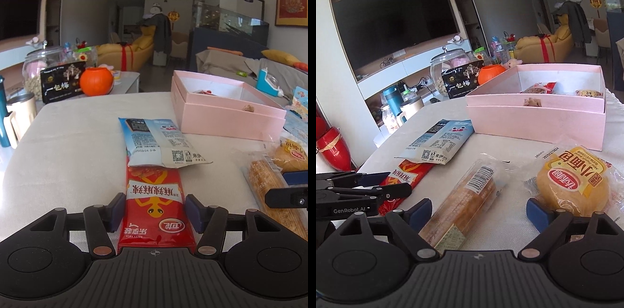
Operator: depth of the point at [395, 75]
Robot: 1.73 metres
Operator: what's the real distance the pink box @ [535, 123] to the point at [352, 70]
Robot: 1.86 metres
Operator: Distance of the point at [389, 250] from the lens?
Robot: 0.05 metres
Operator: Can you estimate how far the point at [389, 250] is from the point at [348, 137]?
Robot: 1.86 metres
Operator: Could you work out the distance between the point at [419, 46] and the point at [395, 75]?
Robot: 0.54 metres
